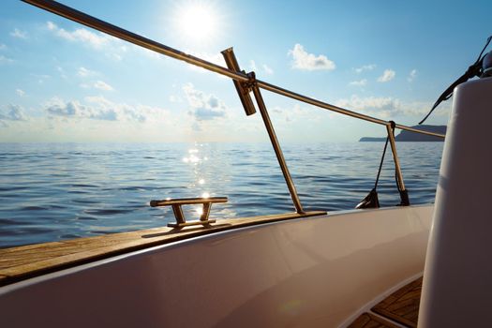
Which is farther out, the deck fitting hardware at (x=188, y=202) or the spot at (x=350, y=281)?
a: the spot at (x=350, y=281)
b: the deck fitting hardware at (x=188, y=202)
a
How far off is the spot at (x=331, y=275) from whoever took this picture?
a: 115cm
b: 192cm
b
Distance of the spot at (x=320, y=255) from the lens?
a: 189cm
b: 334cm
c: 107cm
a
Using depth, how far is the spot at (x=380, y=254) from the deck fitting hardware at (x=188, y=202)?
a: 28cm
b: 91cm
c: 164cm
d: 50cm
b
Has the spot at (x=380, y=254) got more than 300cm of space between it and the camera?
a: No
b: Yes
a
